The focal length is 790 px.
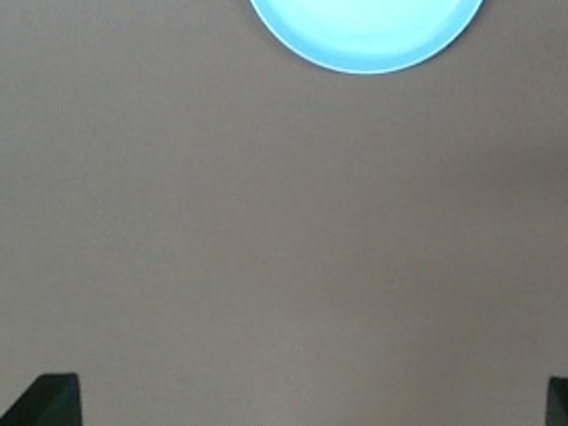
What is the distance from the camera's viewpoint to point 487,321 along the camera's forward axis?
64.1 cm

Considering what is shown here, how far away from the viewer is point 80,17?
1.996 feet

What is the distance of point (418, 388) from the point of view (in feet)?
2.198

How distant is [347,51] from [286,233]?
156 mm

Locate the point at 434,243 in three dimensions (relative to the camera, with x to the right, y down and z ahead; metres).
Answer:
(0.120, 0.024, 0.626)

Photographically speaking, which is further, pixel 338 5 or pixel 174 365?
pixel 174 365

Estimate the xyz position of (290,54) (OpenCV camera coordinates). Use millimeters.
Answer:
(5, -121, 594)

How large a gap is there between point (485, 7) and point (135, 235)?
332 mm

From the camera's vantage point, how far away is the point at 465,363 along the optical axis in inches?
25.84

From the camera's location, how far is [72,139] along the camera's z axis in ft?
2.106

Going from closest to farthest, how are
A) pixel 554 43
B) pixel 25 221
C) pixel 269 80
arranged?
pixel 554 43
pixel 269 80
pixel 25 221

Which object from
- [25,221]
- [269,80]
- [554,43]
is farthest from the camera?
[25,221]

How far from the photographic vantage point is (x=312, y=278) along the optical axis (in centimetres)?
65.1

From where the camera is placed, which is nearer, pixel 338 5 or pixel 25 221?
pixel 338 5

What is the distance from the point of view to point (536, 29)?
56.0 centimetres

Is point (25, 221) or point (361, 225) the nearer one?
point (361, 225)

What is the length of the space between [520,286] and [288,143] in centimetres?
21.8

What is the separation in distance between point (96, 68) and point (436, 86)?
0.263 meters

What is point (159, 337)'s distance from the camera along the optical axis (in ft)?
2.258

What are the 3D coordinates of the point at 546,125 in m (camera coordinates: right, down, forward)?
(0.200, -0.066, 0.583)

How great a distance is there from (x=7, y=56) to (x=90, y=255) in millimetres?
173

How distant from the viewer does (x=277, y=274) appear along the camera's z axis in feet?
2.146

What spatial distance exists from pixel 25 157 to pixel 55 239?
71 millimetres
